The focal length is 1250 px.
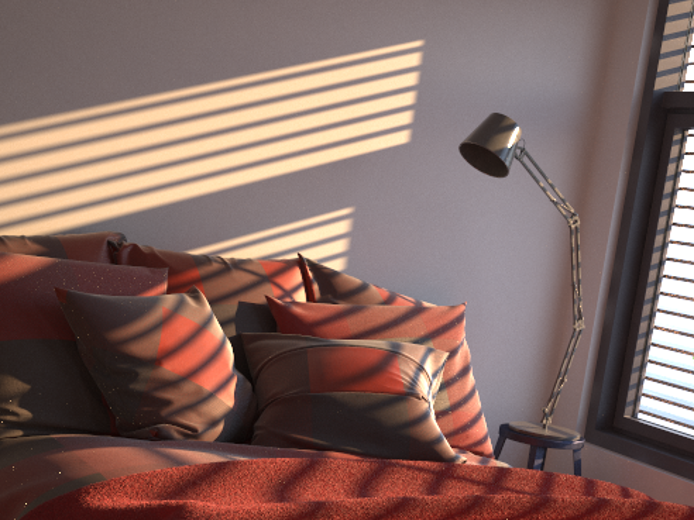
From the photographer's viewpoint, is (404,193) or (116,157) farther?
(404,193)

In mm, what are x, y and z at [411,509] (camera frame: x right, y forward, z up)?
(131, 2552, -516)

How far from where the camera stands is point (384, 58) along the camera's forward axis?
4700 mm

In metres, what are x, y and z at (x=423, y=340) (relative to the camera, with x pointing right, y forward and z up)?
(0.25, 4.15, -0.27)

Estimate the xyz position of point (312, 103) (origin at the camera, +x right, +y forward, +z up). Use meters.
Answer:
(-0.12, 4.58, 0.55)

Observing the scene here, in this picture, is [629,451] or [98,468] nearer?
[98,468]

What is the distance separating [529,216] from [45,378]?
2.31m

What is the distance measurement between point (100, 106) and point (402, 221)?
121 cm

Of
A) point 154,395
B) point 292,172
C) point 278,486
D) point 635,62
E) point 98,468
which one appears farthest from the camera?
point 635,62

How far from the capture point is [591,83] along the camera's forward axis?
5161 millimetres

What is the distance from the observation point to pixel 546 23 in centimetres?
502

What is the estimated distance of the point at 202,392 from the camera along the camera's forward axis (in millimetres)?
3519

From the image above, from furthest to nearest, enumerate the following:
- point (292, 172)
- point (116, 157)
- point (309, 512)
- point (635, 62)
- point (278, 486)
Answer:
1. point (635, 62)
2. point (292, 172)
3. point (116, 157)
4. point (278, 486)
5. point (309, 512)

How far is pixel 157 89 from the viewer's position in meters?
4.31

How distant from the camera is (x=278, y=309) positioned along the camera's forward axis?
4.08 metres

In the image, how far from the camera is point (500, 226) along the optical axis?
5023mm

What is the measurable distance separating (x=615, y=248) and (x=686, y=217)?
0.32 m

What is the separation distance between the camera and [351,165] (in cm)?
468

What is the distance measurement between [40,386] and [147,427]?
0.30 metres

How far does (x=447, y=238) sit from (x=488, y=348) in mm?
498

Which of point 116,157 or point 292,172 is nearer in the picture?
point 116,157

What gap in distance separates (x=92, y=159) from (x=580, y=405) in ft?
7.13

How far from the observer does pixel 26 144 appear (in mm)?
4131
